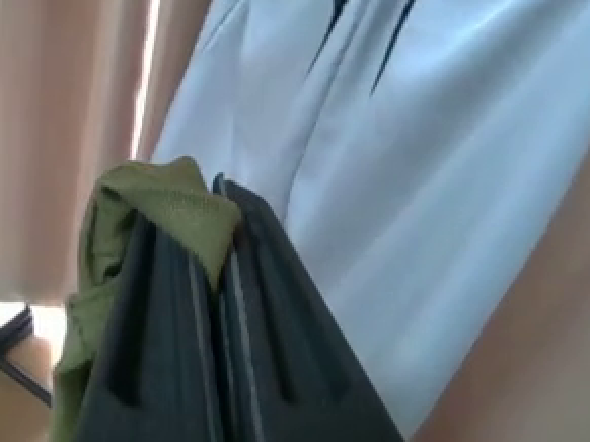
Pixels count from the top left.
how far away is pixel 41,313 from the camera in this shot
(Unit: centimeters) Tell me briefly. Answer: Roughly 102.1cm from the viewpoint.
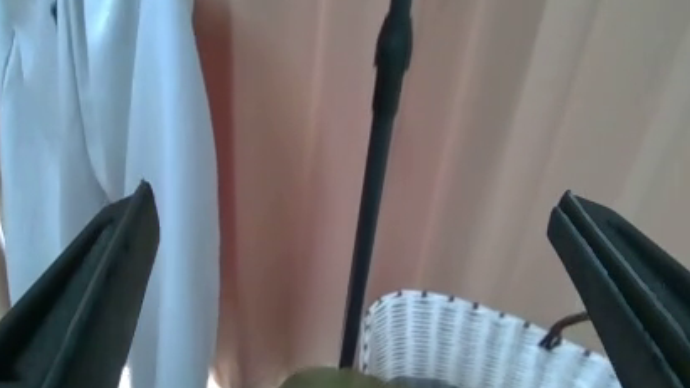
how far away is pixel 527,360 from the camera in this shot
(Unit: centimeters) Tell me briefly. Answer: Roughly 75.1cm from the viewpoint.
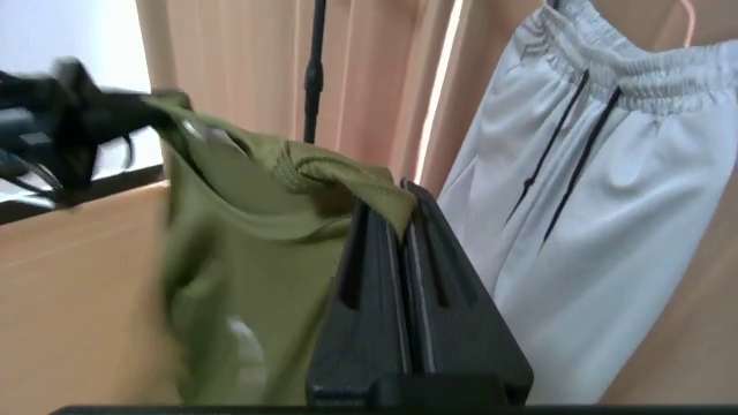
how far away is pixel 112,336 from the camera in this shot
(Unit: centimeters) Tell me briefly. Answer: Roughly 109.6cm from the viewpoint.
